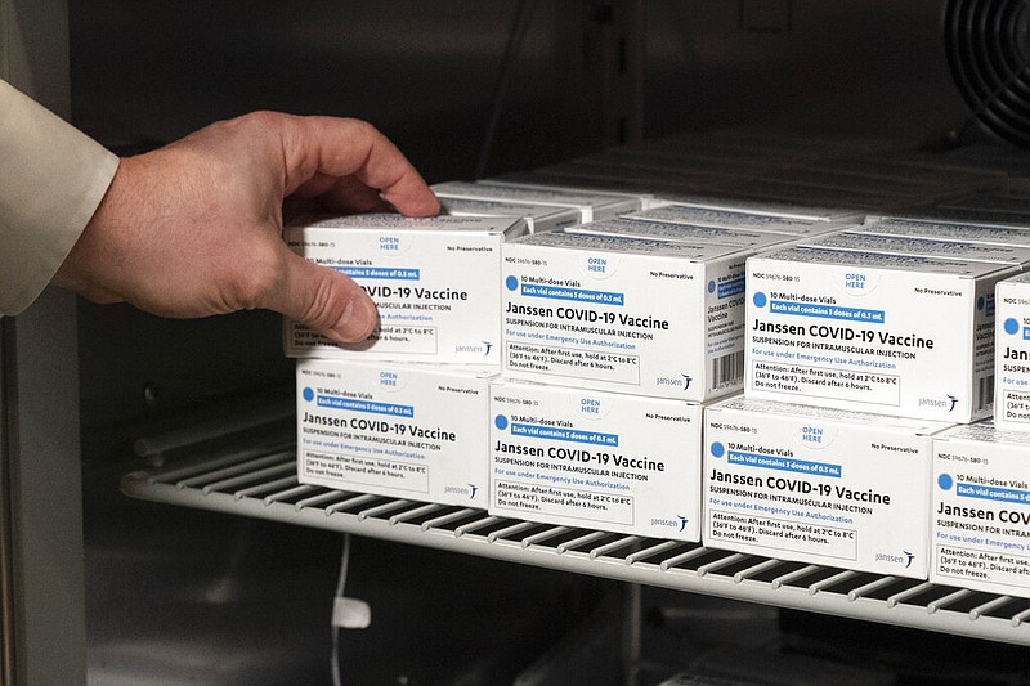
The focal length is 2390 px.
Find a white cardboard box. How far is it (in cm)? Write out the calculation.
Pixel: (873, 332)
Endpoints: (747, 319), (992, 345)
Size in pixels = sqrt((992 - 747)^2 + (345 - 319)^2) = 246 px
True size ≈ 9.8 cm
Distance from the camera = focal length * true size / size in pixels = 2390 * 9.8 / 246 = 95.2 cm
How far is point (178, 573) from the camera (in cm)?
115.2
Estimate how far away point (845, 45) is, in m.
1.33
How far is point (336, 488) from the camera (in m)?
1.07
